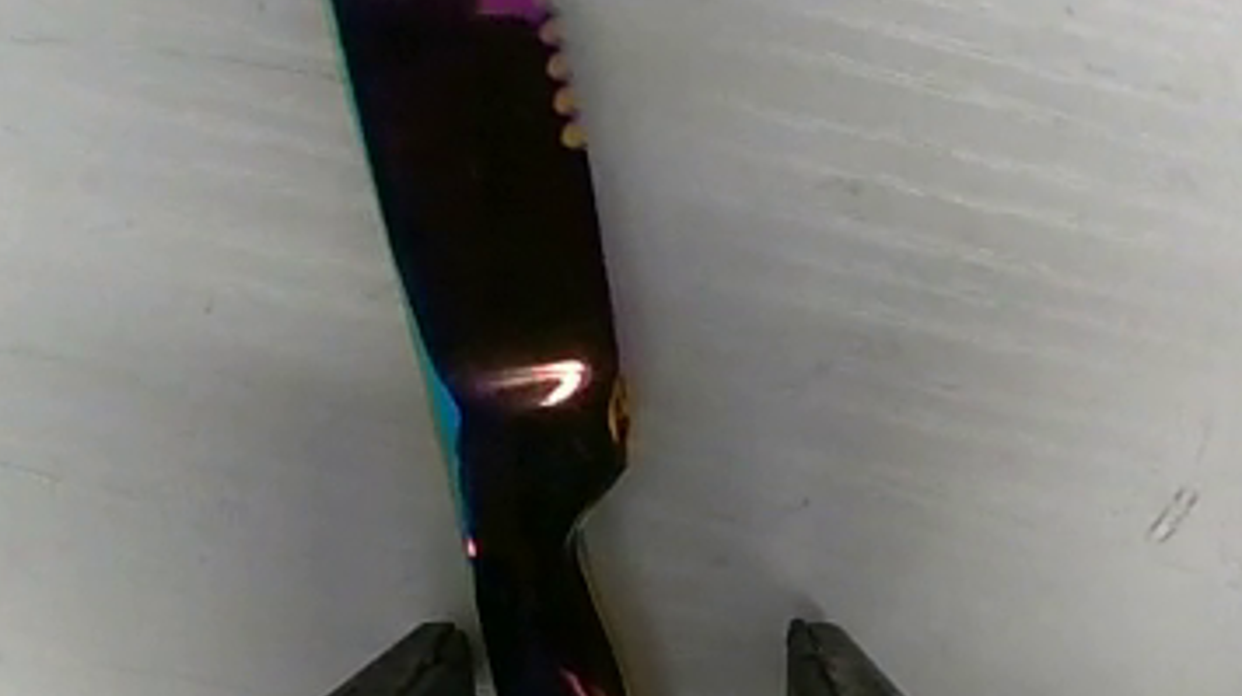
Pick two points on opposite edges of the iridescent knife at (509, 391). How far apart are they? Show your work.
Actual size: about 1.8 cm
Opposite edges: (437, 408), (618, 367)
Apparent size = sqrt((618 - 437)^2 + (408 - 367)^2) = 186 px
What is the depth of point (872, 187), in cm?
12.8
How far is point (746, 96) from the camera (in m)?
0.12
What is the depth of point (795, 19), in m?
0.12
